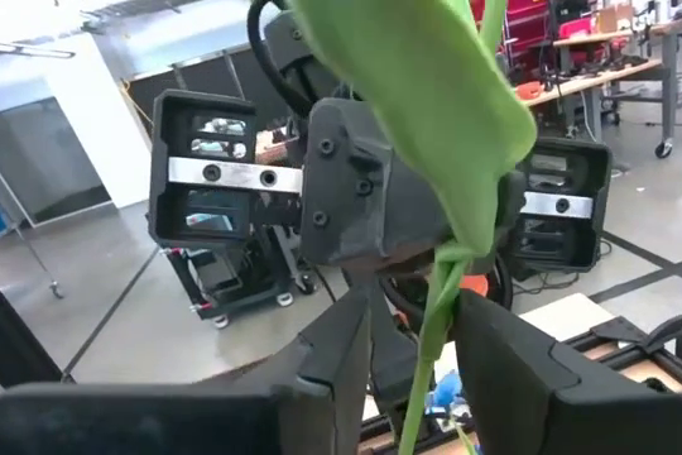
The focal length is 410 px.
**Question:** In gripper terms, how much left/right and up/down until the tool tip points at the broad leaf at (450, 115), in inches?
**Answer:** Right by 0.1 inches, then up by 2.0 inches

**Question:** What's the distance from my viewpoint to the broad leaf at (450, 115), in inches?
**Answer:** About 2.7 inches

